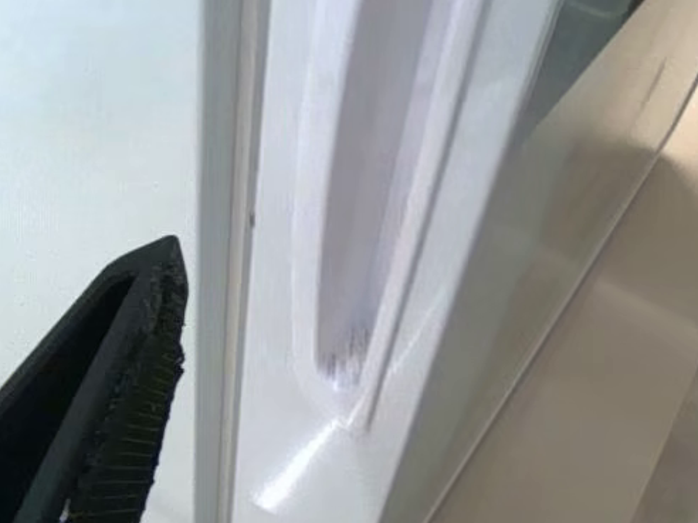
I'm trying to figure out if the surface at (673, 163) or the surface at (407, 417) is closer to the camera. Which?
The surface at (407, 417)
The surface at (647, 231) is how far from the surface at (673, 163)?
6.9 cm
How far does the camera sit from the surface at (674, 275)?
48.3 cm
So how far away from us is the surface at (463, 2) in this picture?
12.1 cm
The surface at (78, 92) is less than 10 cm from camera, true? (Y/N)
N
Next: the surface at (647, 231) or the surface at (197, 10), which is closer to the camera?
The surface at (197, 10)
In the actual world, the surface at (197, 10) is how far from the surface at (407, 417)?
8.8 cm
